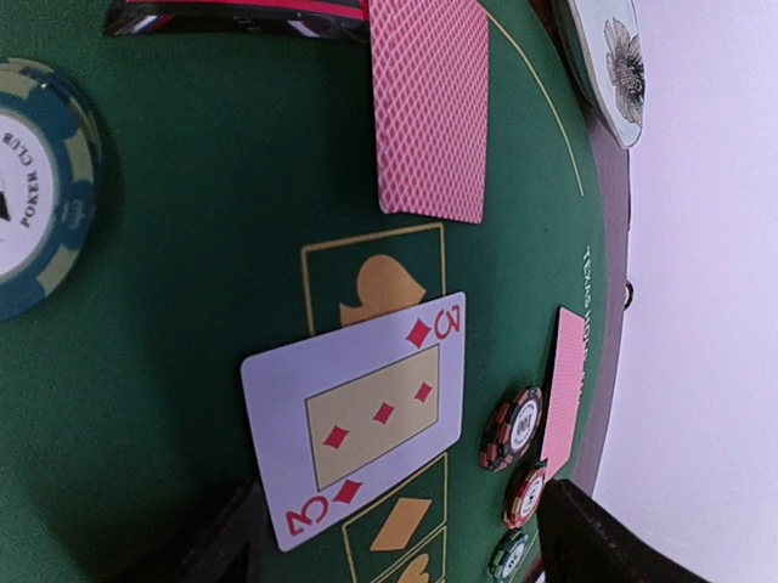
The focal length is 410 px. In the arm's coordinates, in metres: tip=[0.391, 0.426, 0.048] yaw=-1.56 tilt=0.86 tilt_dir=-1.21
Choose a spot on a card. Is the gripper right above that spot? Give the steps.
Card: at (353, 406)
Where the gripper would land: (330, 467)
Error right in the picture: about 0.009 m
Error up in the picture: about 0.017 m
Picture right, in the arm's axes = (cos(yaw), sin(yaw)) = (cos(-1.56), sin(-1.56)) = (0.011, -1.000)
Picture up, in the arm's axes = (-sin(yaw), cos(yaw)) = (1.000, 0.011)
Move = error right * picture right + error up * picture up = 0.009 * (0.011, -1.000) + 0.017 * (1.000, 0.011) = (0.017, -0.009) m
Goal = tip + move = (0.391, 0.426) + (0.017, -0.009) = (0.408, 0.417) m
Distance to move = sqrt(0.017^2 + (-0.009)^2) = 0.019 m
Lined up (within 0.02 m)? 0.019 < 0.02, so yes
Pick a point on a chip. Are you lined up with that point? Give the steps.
Chip: at (525, 488)
Where the gripper would land: (330, 467)
Error right in the picture: about 0.120 m
Error up in the picture: about -0.074 m
Picture right, in the arm's axes = (cos(yaw), sin(yaw)) = (cos(-1.56), sin(-1.56)) = (0.011, -1.000)
Picture up, in the arm's axes = (-sin(yaw), cos(yaw)) = (1.000, 0.011)
Move = error right * picture right + error up * picture up = 0.120 * (0.011, -1.000) + (-0.074) * (1.000, 0.011) = (-0.073, -0.121) m
Goal = tip + move = (0.391, 0.426) + (-0.073, -0.121) = (0.318, 0.305) m
Distance to move = sqrt((-0.073)^2 + (-0.121)^2) = 0.141 m
Lined up (within 0.02 m)? 0.141 >= 0.02, so no
